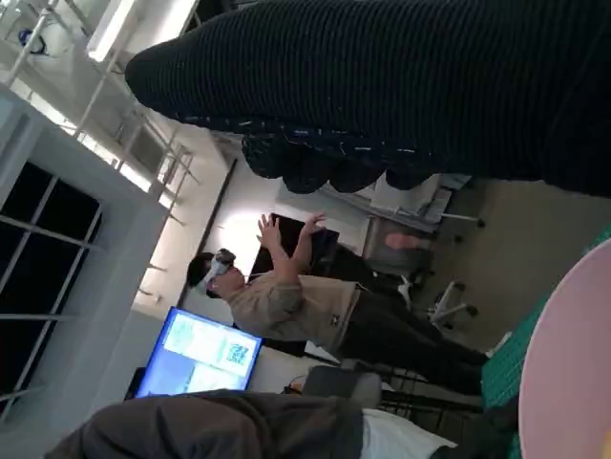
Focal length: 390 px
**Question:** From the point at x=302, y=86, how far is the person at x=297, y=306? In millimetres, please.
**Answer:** ~1393 mm.

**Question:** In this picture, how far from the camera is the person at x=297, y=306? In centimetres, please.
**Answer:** ~142.8 cm.

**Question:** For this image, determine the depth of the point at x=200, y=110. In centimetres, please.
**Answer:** ~8.2 cm.

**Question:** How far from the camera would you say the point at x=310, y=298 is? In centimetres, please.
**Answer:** ~146.1 cm.

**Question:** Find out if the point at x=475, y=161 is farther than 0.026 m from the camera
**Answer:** Yes.

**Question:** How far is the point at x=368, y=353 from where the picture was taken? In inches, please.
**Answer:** ~55.8 in.

